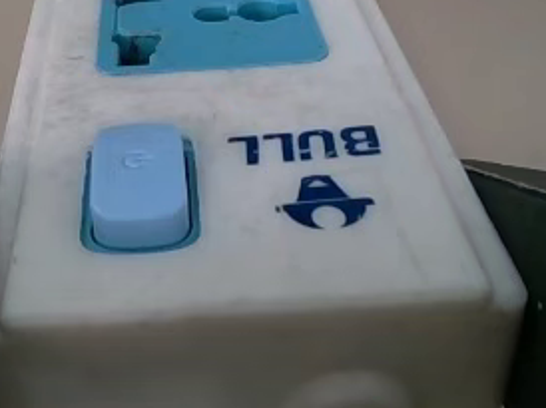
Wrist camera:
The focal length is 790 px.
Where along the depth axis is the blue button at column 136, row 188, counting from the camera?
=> Roughly 8.2 centimeters
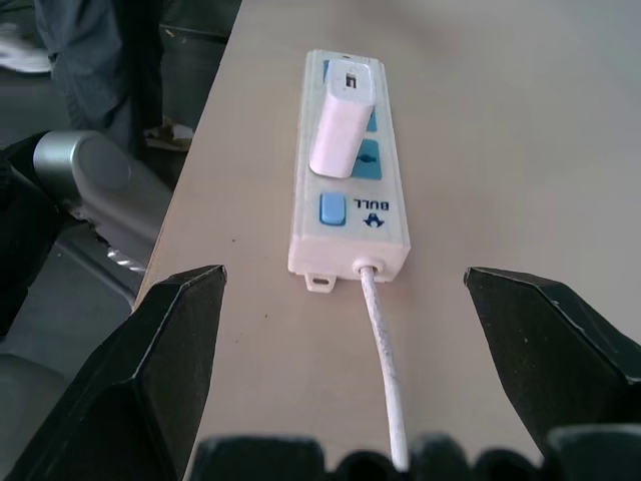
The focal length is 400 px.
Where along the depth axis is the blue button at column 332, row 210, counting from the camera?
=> Roughly 18.4 centimeters
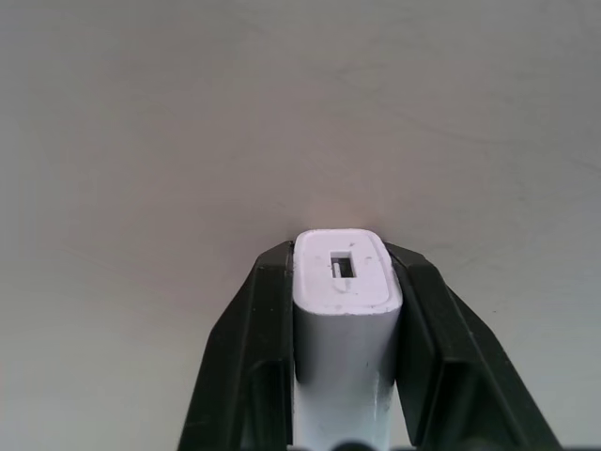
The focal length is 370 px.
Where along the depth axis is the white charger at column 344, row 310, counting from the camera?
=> Roughly 7.3 centimeters
